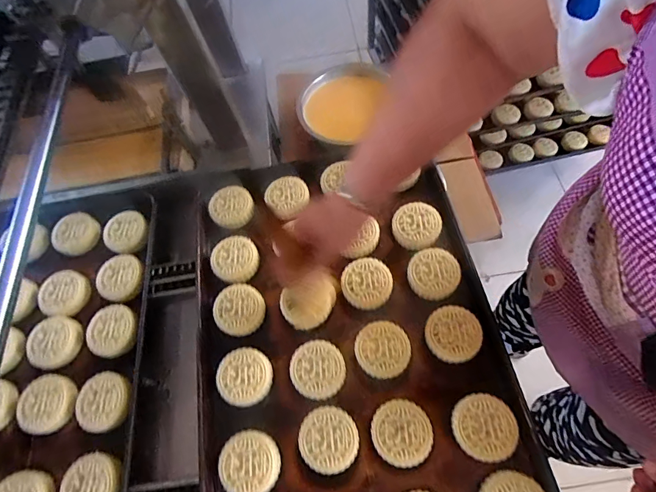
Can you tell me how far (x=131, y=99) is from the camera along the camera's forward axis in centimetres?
68.6

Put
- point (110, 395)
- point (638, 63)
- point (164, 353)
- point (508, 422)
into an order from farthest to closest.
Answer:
point (164, 353) > point (110, 395) > point (508, 422) > point (638, 63)

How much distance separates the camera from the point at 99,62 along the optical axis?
610 millimetres

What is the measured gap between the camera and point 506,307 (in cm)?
85.4

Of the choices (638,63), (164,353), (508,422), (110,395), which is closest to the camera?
(638,63)

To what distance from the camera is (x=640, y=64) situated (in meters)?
0.218

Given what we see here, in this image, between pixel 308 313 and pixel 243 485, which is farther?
pixel 308 313

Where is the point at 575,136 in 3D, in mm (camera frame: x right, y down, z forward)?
(790, -350, 1223)

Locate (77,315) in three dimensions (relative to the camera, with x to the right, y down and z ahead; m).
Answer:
(-0.396, 0.109, 0.605)

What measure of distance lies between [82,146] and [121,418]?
46.8 centimetres

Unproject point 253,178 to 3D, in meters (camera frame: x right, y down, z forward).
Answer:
(-0.124, -0.114, 0.640)

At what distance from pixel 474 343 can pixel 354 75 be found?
65.4 cm

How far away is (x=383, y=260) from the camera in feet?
1.881

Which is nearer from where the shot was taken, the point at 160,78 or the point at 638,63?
the point at 638,63

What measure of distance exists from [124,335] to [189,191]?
253 mm

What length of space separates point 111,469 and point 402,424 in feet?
1.204

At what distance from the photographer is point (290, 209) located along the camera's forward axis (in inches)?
24.22

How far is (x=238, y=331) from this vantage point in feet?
1.788

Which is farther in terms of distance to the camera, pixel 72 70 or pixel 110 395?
pixel 72 70

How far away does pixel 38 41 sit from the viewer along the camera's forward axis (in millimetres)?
548

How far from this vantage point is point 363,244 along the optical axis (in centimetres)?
56.2

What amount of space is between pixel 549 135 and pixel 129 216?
1214 mm

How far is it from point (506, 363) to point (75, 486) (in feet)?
1.894
